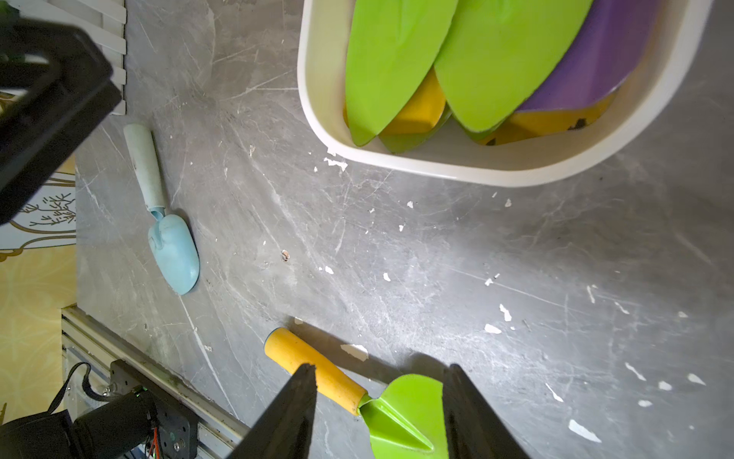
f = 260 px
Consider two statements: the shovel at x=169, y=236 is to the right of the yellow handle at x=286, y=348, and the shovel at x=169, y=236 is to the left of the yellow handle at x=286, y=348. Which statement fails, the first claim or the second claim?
the first claim

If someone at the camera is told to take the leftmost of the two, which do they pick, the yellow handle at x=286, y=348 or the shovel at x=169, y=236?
the shovel

